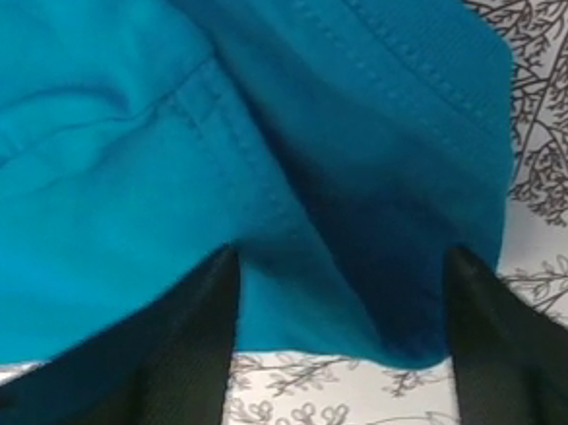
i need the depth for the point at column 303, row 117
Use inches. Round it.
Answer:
6 inches.
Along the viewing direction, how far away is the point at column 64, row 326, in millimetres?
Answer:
186 millimetres.
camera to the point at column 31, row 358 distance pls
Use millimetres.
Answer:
197 millimetres.
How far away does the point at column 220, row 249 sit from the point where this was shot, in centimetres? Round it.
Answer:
14 centimetres.
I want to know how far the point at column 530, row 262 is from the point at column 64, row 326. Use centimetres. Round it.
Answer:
11 centimetres.
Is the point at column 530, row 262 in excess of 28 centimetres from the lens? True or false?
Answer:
False.
